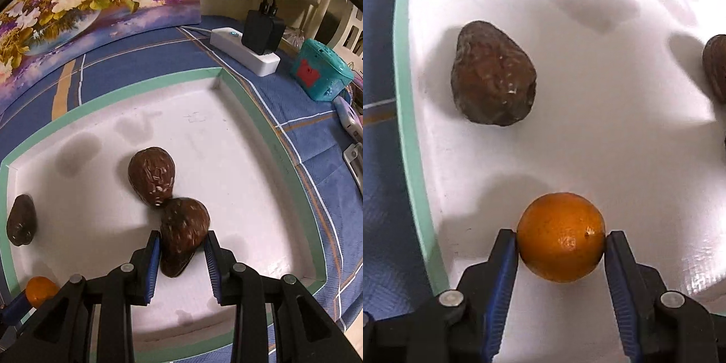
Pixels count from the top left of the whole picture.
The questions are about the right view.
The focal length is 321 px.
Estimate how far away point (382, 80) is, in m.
0.141
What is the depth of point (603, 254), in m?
0.119
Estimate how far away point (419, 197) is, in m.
0.109
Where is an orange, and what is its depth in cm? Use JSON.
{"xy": [561, 237], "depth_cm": 10.9}
